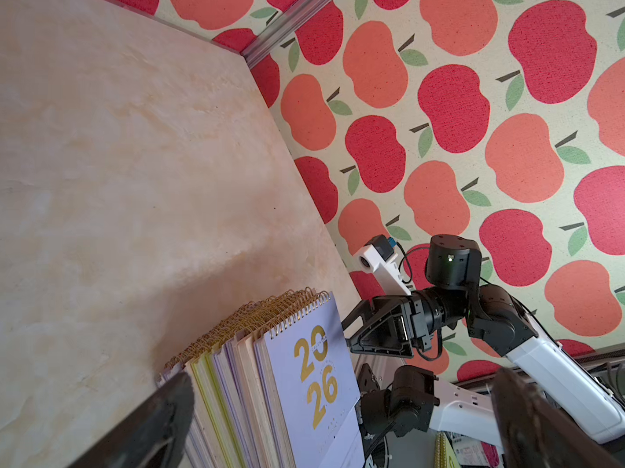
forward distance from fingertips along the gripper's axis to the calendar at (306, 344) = 0.160 metres
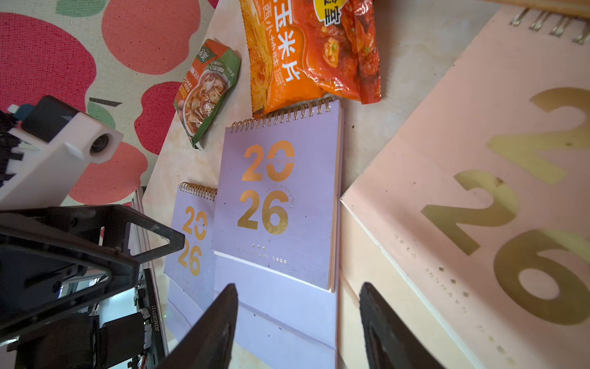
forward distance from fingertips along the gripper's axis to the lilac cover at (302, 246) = 0.066 metres
